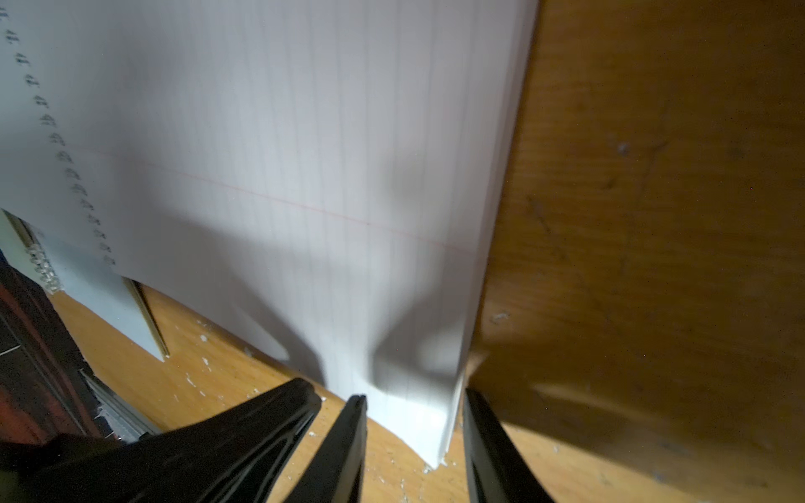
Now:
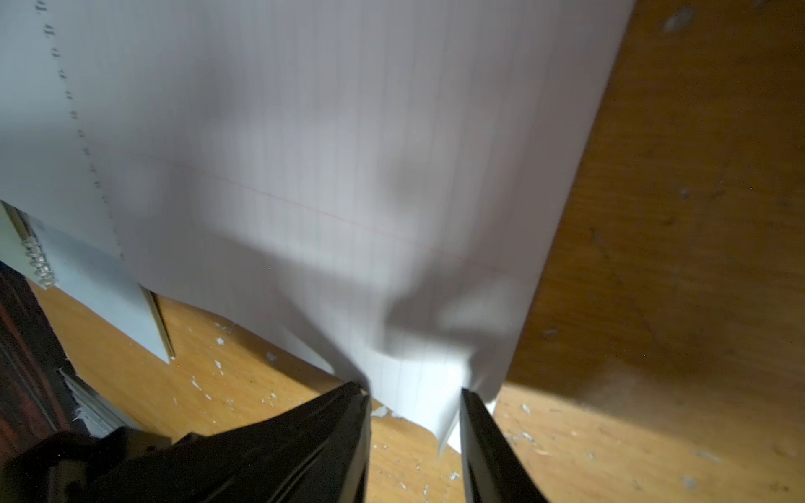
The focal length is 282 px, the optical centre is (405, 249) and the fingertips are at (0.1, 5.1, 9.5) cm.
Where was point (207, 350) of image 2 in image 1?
[194, 347]
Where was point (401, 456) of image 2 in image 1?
[375, 449]
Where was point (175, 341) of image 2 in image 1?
[167, 340]
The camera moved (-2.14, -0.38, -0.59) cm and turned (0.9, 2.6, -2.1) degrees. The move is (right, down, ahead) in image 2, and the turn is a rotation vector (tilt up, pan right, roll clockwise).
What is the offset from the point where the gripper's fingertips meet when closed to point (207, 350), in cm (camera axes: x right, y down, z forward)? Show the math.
In image 1: (194, 347)
Lens distortion: small
With the camera's turn undone = (194, 347) rotated by (-0.9, -2.6, 2.1) degrees = (168, 347)
Parallax in x = 168 - 207 = -39 px
Pixels from centre = 168 - 405 = -237 px
Depth = (focal length * move right - pixels from centre * move ahead) / parallax = (282 * (-2.14) - (-237) * (-0.59)) / (-39) = (-603.48 - 139.83) / (-39) = -743.31 / (-39) = 19.1 cm
Right of the camera: about -13.4 cm
Down from the camera: about 6.4 cm
From the fingertips = (right, down, depth) - fingertips = (-13.4, 6.4, 19.1) - (0.1, 5.1, 9.5) = (-13.5, 1.3, 9.6) cm
Between the fingers? no
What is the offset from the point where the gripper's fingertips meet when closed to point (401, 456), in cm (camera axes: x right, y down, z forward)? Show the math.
In image 1: (375, 449)
Lens distortion: small
With the camera's turn undone = (375, 449) rotated by (-0.9, -2.6, 2.1) degrees = (354, 456)
Parallax in x = 354 - 401 = -47 px
Pixels from centre = 354 - 405 = -51 px
Depth = (focal length * move right - pixels from centre * move ahead) / parallax = (282 * (-2.14) - (-51) * (-0.59)) / (-47) = (-603.48 - 30.09) / (-47) = -633.57 / (-47) = 13.5 cm
Right of the camera: about -0.2 cm
Down from the camera: about 9.2 cm
From the fingertips = (right, down, depth) - fingertips = (-0.2, 9.2, 13.5) - (0.1, 5.1, 9.5) = (-0.3, 4.1, 4.0) cm
Between the fingers? no
